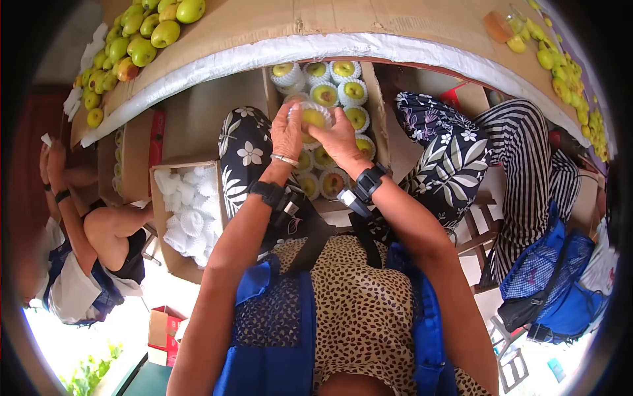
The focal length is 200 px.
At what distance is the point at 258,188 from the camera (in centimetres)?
31.0

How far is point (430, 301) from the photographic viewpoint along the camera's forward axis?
0.164 m

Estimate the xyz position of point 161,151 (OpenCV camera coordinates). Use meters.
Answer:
(-0.676, -0.234, 0.681)

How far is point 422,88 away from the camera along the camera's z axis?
581 millimetres

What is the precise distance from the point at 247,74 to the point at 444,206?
82.9cm

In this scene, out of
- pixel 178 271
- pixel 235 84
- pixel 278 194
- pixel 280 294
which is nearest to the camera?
pixel 280 294

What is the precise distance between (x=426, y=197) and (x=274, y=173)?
0.265m

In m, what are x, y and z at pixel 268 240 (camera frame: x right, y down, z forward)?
(-0.084, 0.064, 0.357)

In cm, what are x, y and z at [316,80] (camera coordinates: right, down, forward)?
(0.5, -33.0, 46.7)

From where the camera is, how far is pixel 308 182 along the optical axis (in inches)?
21.35

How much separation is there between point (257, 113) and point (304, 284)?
358 mm

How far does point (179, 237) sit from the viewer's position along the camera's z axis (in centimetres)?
54.6

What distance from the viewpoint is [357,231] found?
1.208ft

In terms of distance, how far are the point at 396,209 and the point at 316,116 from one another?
21.2cm

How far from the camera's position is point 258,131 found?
37.7cm

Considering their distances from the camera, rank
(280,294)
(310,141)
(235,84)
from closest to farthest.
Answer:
(280,294) < (310,141) < (235,84)

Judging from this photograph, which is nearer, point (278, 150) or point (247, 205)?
point (247, 205)

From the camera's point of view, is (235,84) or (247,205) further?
(235,84)

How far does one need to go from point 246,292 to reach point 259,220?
0.382 feet

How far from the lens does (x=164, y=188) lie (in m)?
0.498

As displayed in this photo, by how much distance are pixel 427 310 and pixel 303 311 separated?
0.124 m

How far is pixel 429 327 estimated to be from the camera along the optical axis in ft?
0.458

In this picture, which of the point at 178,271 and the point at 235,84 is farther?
the point at 235,84
